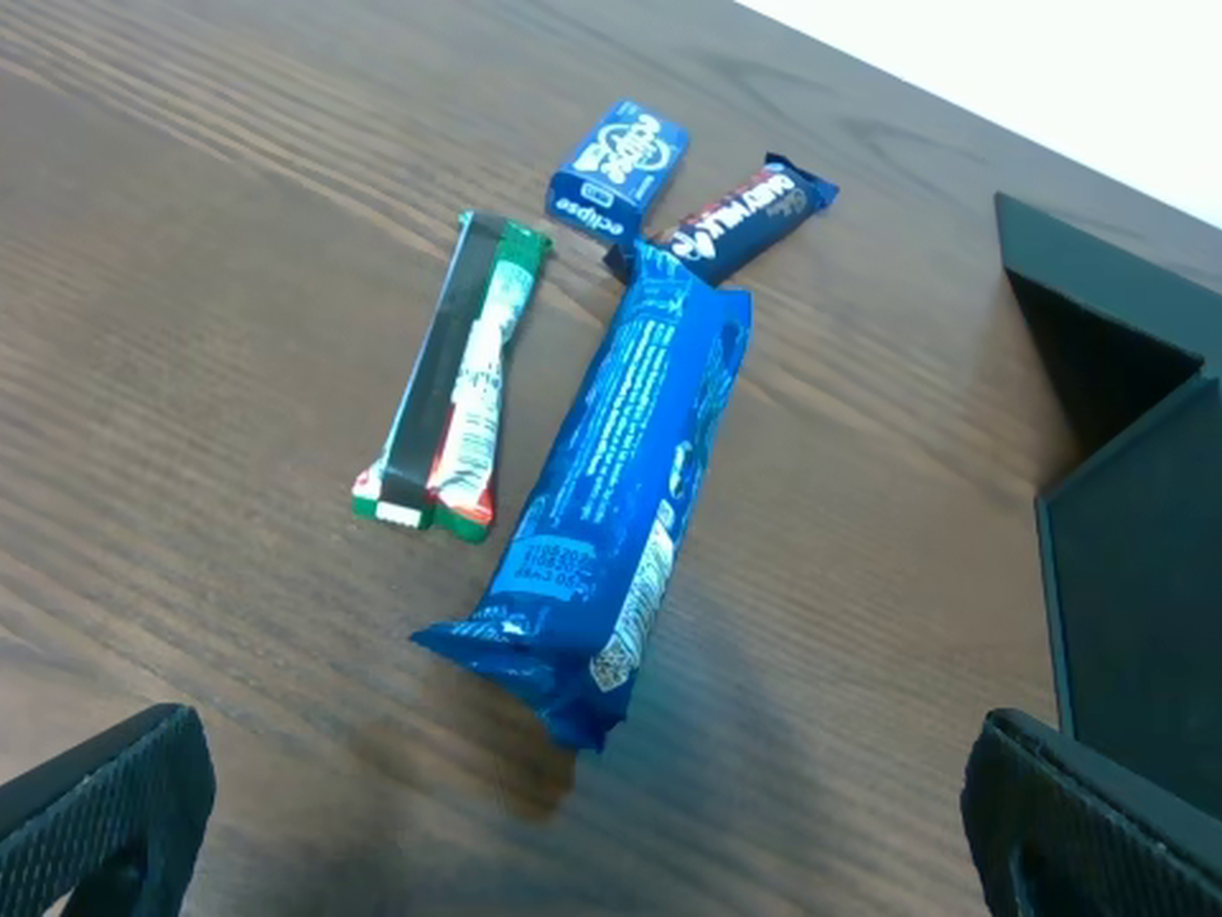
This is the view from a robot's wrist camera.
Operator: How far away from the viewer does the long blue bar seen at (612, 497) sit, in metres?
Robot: Looks like 0.209 m.
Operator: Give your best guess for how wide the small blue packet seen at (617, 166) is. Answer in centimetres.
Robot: It's about 3.9 cm across.
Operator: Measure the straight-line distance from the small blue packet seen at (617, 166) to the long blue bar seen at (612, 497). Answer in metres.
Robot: My estimate is 0.183 m.
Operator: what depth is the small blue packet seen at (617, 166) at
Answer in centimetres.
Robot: That's 33.8 cm.
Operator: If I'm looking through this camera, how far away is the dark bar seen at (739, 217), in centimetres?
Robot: Approximately 34.9 cm.
